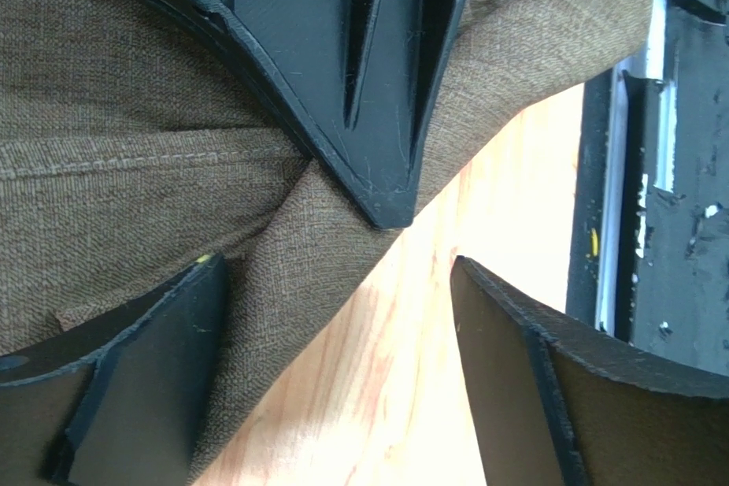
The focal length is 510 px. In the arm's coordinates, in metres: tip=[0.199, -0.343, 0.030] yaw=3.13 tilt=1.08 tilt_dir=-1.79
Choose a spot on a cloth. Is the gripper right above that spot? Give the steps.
Cloth: at (59, 156)
Where the gripper would land: (334, 272)
Offset right in the image ≈ -0.078 m
Offset up in the image ≈ 0.033 m
Image right, in the arm's axes = (cos(yaw), sin(yaw)) = (cos(3.13), sin(3.13)) = (-1.000, 0.012)
Image up, in the arm's axes = (-sin(yaw), cos(yaw)) = (-0.012, -1.000)
Move = offset right · image right + offset up · image up = -0.078 · (-1.000, 0.012) + 0.033 · (-0.012, -1.000) = (0.078, -0.034) m
New position = tip + move = (0.199, -0.343) + (0.078, -0.034) = (0.277, -0.377) m
Length of the move = √(0.078² + (-0.034)²) = 0.085 m
Lined up (within 0.02 m)? 0.085 ≥ 0.02, so no
